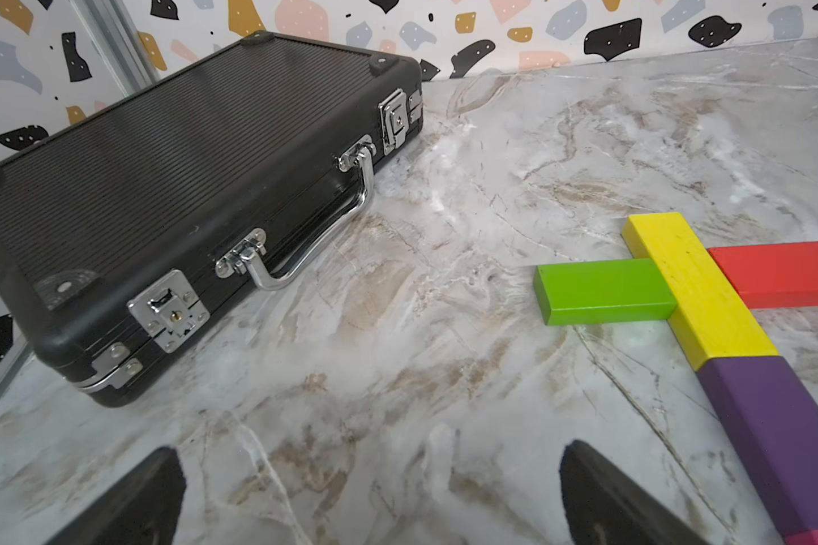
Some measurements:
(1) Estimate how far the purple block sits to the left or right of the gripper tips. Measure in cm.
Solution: right 16
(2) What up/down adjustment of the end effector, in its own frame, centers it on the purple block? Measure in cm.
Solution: down 4
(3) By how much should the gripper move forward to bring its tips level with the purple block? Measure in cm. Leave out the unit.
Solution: 2
